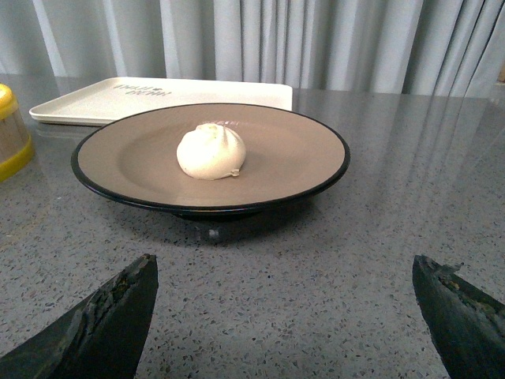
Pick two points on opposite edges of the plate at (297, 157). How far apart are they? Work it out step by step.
Physical span ≈ 20.3 cm
Opposite edges: (72, 159), (349, 159)
Apparent span = 349 - 72 = 277 px
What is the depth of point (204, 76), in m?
0.719
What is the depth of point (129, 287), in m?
0.080
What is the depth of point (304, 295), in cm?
18.7
